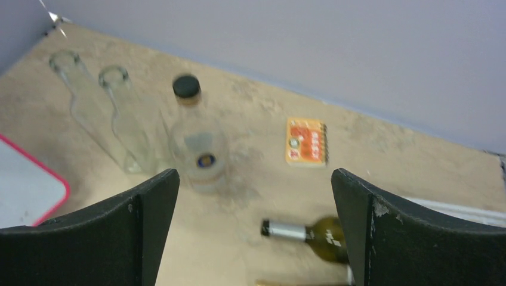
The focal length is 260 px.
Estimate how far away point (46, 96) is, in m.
0.550
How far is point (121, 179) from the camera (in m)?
0.480
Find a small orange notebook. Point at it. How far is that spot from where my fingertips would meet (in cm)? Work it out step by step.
Where the fingertips would meet: at (254, 173), depth ≈ 15.0 cm
Small orange notebook: at (306, 154), depth ≈ 52.6 cm
Forward = object depth − fingertip depth = 52.6 − 15.0 = 37.6 cm
Right of the fingertips ≈ 10.0 cm
Down from the fingertips ≈ 0.0 cm
Distance = √(forward² + right² + down²) = √(37.6² + 10.0² + 0.0²) = 38.9 cm
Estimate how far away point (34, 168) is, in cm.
38.8
